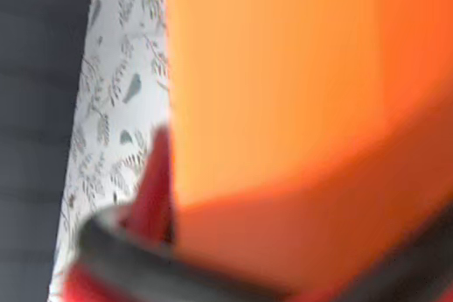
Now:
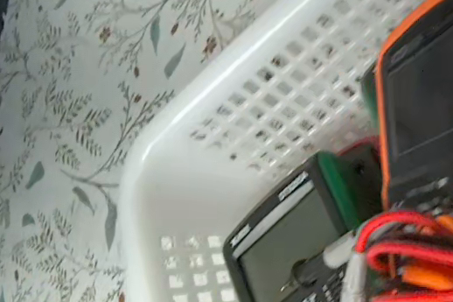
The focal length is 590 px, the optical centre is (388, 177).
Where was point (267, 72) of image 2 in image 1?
out of view
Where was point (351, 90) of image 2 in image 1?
out of view
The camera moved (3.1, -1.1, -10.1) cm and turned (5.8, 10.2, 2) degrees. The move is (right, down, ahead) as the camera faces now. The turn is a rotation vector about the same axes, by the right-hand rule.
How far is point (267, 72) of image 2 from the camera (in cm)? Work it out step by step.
In image 1: out of view, so can't triangulate
Depth ≈ 31.6 cm
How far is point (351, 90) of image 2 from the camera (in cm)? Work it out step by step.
In image 1: out of view, so can't triangulate
Depth ≈ 34.6 cm
